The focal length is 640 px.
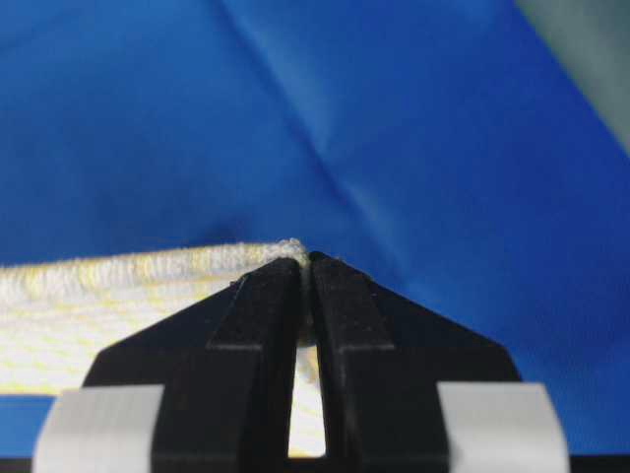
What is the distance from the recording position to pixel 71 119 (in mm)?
327

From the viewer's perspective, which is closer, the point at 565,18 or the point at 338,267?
the point at 338,267

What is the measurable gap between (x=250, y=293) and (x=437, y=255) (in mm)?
189

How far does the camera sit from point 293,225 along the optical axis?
301 millimetres

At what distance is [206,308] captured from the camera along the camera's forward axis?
4.15 inches

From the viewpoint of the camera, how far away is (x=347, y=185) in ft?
0.998

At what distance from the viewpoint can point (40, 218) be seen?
312mm

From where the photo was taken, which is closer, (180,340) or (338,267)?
(180,340)

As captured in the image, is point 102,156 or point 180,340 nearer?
point 180,340

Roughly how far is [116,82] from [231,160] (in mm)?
78

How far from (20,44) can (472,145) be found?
0.244m

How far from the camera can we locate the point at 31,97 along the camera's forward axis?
333 mm

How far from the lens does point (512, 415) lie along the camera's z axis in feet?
0.250

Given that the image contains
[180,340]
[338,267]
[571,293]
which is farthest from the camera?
[571,293]

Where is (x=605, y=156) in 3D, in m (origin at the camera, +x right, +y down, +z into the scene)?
(0.138, -0.042, 0.298)

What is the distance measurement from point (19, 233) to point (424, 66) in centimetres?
21.5

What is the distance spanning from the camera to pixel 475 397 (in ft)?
0.255

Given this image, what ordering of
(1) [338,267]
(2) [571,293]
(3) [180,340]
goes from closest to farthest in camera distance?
(3) [180,340] < (1) [338,267] < (2) [571,293]

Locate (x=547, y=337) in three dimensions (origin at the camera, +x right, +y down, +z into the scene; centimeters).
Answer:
(10.3, 4.0, 27.7)

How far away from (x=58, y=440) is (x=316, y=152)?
251mm

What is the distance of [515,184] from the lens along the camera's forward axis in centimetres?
29.8

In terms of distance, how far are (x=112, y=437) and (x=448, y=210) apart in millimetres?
242

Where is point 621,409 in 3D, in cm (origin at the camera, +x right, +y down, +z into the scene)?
(13.0, 6.8, 26.6)
